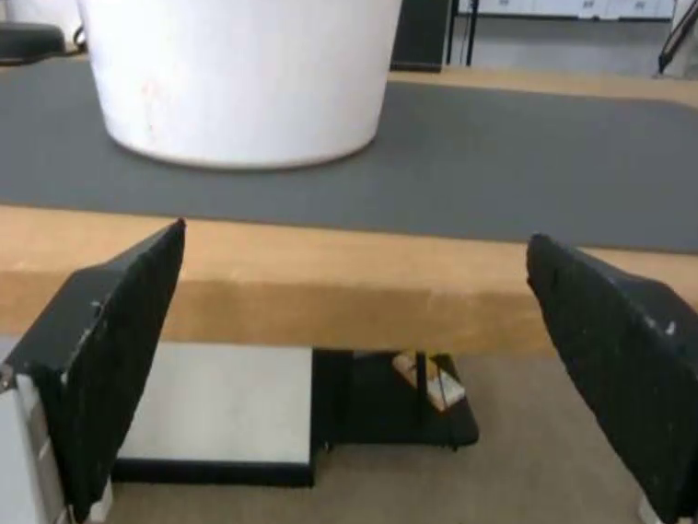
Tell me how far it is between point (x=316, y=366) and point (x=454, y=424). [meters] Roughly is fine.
0.42

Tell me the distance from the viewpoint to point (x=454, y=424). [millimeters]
1235

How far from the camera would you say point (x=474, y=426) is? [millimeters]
1240

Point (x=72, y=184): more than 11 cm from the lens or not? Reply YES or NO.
YES

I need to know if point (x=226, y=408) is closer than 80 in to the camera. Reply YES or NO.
YES

